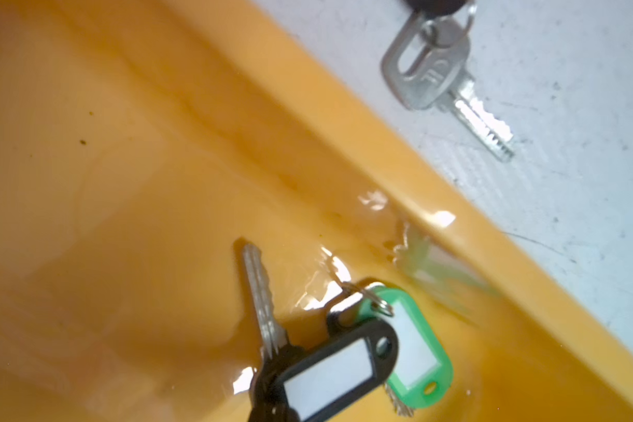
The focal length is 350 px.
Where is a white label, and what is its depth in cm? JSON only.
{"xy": [338, 373], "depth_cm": 11.0}
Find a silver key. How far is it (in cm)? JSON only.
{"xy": [273, 332], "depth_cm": 11.2}
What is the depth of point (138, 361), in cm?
10.7
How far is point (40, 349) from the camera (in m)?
0.102
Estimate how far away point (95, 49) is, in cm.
8.5
